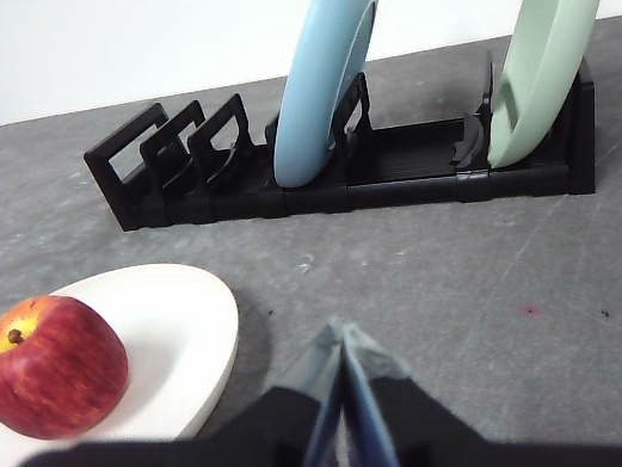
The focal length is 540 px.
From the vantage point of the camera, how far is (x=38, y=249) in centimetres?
52.4

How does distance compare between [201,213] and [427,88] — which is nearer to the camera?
[201,213]

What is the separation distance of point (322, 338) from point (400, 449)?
0.05 m

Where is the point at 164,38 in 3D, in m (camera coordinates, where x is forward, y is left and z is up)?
(0.810, 0.215, 0.287)

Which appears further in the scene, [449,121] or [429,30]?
[429,30]

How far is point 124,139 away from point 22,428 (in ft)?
0.94

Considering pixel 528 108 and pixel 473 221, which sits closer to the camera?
pixel 528 108

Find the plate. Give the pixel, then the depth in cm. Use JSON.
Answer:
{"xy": [185, 329], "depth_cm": 35.5}

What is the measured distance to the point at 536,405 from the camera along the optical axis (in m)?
0.24

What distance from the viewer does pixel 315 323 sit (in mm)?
330

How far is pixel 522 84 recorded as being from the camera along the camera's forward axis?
16.17 inches

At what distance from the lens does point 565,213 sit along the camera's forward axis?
1.144 ft

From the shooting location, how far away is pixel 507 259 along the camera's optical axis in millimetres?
327

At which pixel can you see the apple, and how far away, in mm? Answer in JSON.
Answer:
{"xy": [44, 366], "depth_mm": 272}

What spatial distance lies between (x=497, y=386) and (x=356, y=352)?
0.17 metres

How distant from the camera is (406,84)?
2.063 feet

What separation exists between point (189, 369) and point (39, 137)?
66.7 cm

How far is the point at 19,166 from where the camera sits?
753 mm

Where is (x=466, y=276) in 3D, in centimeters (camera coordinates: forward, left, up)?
(32.6, -9.5, -2.6)
